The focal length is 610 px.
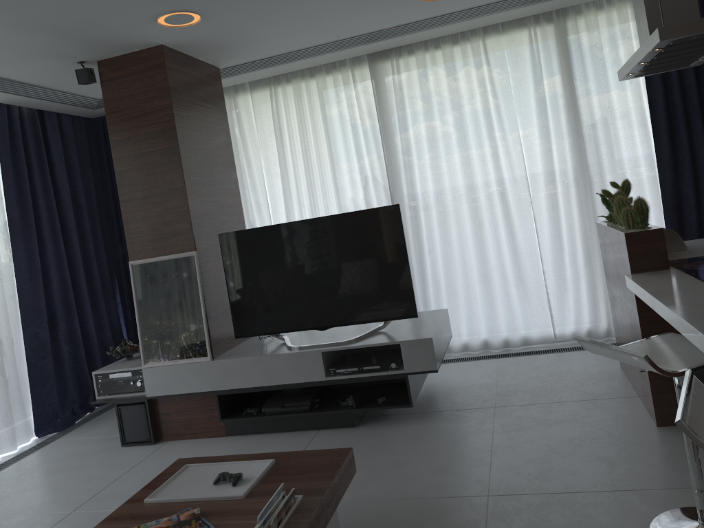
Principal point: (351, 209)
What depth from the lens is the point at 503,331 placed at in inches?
192

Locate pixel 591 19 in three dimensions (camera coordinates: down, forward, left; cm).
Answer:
(-144, 459, -181)

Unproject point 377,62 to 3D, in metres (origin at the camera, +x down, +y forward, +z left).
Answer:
(-1.23, 5.05, -0.21)

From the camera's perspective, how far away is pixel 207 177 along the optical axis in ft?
13.8

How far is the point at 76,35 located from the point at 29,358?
253cm

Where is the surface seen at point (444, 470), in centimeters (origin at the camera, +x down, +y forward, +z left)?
(124, 289, -44)

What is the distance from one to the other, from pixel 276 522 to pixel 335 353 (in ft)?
6.59

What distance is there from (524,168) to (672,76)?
122 cm

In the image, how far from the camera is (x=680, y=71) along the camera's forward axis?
4.43 m

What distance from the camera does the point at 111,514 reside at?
2203mm

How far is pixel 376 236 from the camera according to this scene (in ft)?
12.3

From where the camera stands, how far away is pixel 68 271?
5033mm

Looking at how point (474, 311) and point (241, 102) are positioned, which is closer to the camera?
point (474, 311)

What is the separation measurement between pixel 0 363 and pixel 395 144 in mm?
3377

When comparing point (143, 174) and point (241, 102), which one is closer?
point (143, 174)

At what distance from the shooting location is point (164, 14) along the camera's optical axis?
134 inches

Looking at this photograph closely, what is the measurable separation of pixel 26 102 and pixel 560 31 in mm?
4170

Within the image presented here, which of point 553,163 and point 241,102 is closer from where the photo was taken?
point 553,163

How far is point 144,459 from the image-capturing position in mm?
3723

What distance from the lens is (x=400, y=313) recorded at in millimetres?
3721

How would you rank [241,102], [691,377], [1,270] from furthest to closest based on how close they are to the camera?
[241,102] > [1,270] > [691,377]

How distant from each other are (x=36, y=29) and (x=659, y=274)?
3.45m

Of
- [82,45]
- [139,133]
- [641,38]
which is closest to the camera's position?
[641,38]
